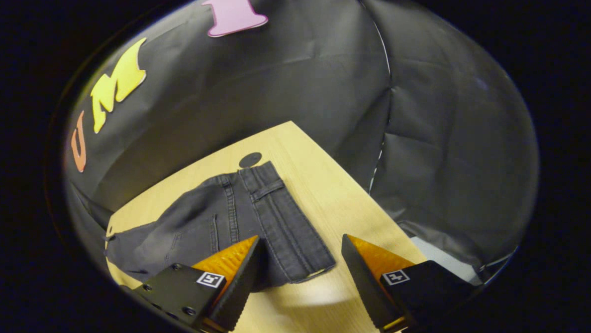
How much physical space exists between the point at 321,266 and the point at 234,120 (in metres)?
0.425

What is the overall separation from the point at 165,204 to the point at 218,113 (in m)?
0.296

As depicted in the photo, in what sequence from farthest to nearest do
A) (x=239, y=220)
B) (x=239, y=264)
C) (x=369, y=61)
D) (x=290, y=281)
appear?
1. (x=369, y=61)
2. (x=239, y=220)
3. (x=290, y=281)
4. (x=239, y=264)

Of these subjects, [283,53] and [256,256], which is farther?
[283,53]

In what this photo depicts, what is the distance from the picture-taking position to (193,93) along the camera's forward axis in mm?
307

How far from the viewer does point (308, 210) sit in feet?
0.635

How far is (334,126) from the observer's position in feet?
1.637

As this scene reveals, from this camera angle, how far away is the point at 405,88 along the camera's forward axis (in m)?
0.390

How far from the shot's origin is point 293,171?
268 millimetres

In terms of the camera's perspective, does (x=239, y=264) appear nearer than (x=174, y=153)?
Yes

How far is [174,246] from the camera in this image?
16.0cm

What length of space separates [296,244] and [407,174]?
659 millimetres

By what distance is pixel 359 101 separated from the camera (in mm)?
455

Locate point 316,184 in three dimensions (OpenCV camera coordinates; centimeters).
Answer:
(3.0, 3.0, 22.8)

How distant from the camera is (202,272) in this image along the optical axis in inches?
2.49

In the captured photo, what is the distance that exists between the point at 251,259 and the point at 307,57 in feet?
1.666

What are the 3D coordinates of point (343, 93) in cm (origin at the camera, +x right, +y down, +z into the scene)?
(14.8, -25.9, 43.7)
